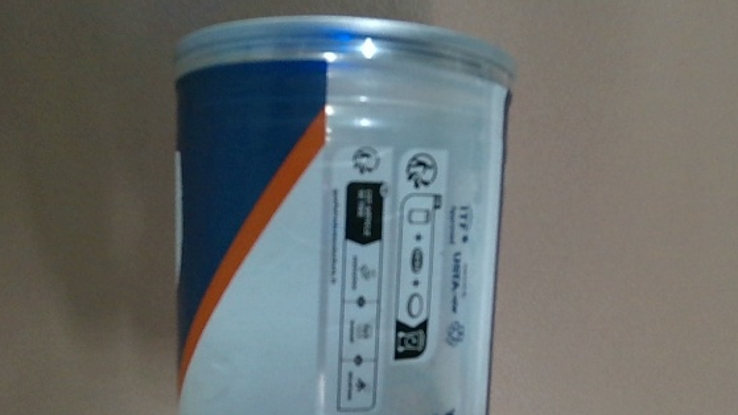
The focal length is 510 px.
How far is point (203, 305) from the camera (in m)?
0.100
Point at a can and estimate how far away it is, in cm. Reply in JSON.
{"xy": [339, 139], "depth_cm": 9.2}
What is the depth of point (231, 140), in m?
0.094
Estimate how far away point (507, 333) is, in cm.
18.7
